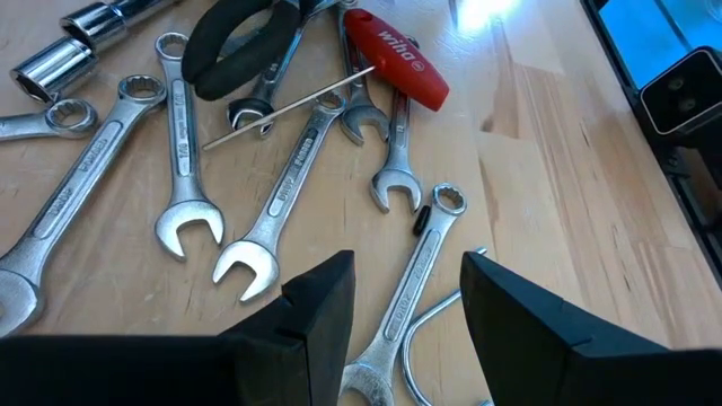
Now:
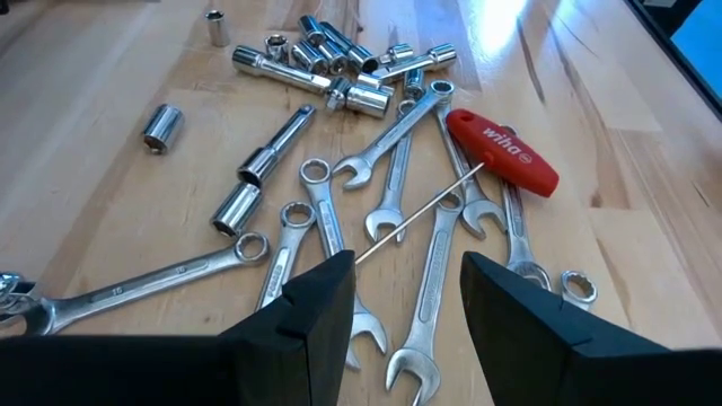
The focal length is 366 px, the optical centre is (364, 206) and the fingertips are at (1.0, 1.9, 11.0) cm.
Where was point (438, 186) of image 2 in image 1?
[322, 86]
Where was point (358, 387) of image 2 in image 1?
[183, 278]
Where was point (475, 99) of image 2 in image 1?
[383, 10]
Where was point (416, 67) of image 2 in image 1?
out of view
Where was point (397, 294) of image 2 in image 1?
[251, 188]
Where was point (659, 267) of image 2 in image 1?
[532, 193]
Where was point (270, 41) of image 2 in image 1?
out of view
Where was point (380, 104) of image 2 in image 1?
out of view
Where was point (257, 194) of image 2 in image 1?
[87, 55]
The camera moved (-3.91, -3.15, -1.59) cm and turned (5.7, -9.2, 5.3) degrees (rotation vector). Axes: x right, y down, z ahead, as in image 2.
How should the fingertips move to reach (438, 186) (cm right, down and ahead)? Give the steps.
In image 1: (322, 86)
Lens distortion: small
With the camera's turn undone = (322, 86) rotated by (-5.7, 9.2, -5.3) degrees = (372, 127)
Disparity in x = 372 − 438 = -66 px
Pixels from centre = 372 − 364 = 8 px
Depth = (focal length × move right − pixels from centre × move ahead) ÷ disparity = (366 × (-3.91) − 8 × (-1.59)) ÷ (-66) = (-1431.06 − (-12.72)) ÷ (-66) = -1418.34 ÷ (-66) = 21.5 cm
Right of the camera = (x − centre x) × depth ÷ focal length = (438 − 364) × 21.5 ÷ 366 = 4.3 cm
Down from the camera = (y − centre y) × depth ÷ focal length = (186 − 206) × 21.5 ÷ 366 = -1.2 cm
Offset = (right, down, depth) − fingertips = (4.3, -1.2, 21.5) − (1.0, 1.9, 11.0) = (3.3, -3.1, 10.5) cm
Would the fingertips close on that exact spot? no
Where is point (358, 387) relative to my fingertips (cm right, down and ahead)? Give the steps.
In image 1: (183, 278)
Lens distortion: small
With the camera's turn undone = (183, 278) rotated by (-5.7, 9.2, -5.3) degrees = (256, 324)
Disparity in x = 256 − 358 = -102 px
Pixels from centre = 256 − 364 = -108 px
Depth = (focal length × move right − pixels from centre × move ahead) ÷ disparity = (366 × (-3.91) − (-108) × (-1.59)) ÷ (-102) = (-1431.06 − 171.72) ÷ (-102) = -1602.78 ÷ (-102) = 15.7 cm
Right of the camera = (x − centre x) × depth ÷ focal length = (358 − 364) × 15.7 ÷ 366 = -0.3 cm
Down from the camera = (y − centre y) × depth ÷ focal length = (387 − 206) × 15.7 ÷ 366 = 7.8 cm
Offset = (right, down, depth) − fingertips = (-0.3, 7.8, 15.7) − (1.0, 1.9, 11.0) = (-1.3, 5.9, 4.7) cm
Would the fingertips close on that exact spot? no
